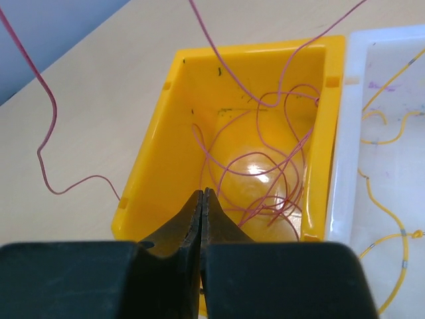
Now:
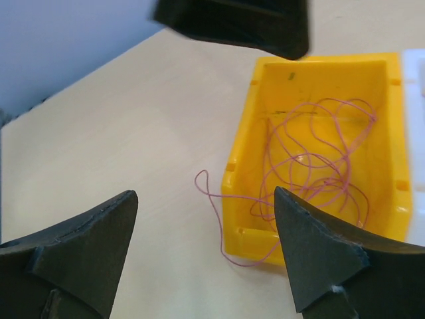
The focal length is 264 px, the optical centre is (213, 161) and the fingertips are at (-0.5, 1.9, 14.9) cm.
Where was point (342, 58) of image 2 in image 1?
[274, 45]
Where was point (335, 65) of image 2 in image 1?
[265, 55]
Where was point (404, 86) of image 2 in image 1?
[342, 87]
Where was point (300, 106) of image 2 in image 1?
[244, 102]
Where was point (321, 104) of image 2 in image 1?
[263, 101]
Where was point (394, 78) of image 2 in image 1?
[332, 76]
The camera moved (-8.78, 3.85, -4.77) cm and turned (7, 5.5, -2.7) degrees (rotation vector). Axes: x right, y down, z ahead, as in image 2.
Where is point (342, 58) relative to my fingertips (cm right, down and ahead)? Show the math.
Same point in image 1: (274, 45)
Lens distortion: small
Without the rotation = (274, 45) rotated by (-7, -5.5, 2.7) degrees = (250, 86)
Shift in x = 250 − 342 = -92 px
Pixels from centre = 250 − 213 = 37 px
Depth = (focal length × move right − pixels from centre × move ahead) / shift = (264 × (-8.78) − 37 × (-4.77)) / (-92) = (-2317.92 − (-176.49)) / (-92) = -2141.43 / (-92) = 23.3 cm
Right of the camera ≈ 11.6 cm
Down from the camera ≈ -9.2 cm
Offset = (right, down, depth) − fingertips = (11.6, -9.2, 23.3) − (-0.5, 1.9, 14.9) = (12.1, -11.1, 8.4) cm
Between the fingers? no
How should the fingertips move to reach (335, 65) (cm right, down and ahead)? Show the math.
Same point in image 1: (265, 55)
Lens distortion: small
Without the rotation = (265, 55) rotated by (-7, -5.5, 2.7) degrees = (241, 94)
Shift in x = 241 − 335 = -94 px
Pixels from centre = 241 − 213 = 28 px
Depth = (focal length × move right − pixels from centre × move ahead) / shift = (264 × (-8.78) − 28 × (-4.77)) / (-94) = (-2317.92 − (-133.56)) / (-94) = -2184.36 / (-94) = 23.2 cm
Right of the camera ≈ 10.9 cm
Down from the camera ≈ -8.6 cm
Offset = (right, down, depth) − fingertips = (10.9, -8.6, 23.2) − (-0.5, 1.9, 14.9) = (11.4, -10.5, 8.3) cm
Between the fingers? no
